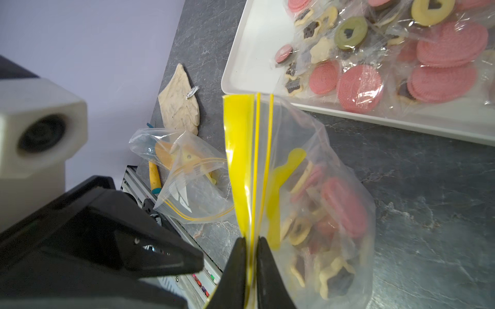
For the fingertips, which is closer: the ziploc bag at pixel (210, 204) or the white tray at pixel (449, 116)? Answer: The white tray
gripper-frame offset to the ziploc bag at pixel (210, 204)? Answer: Left 7.6 cm, down 15.1 cm, forward 19.5 cm
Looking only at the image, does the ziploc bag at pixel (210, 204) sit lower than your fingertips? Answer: No
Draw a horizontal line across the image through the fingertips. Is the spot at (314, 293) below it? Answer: Yes
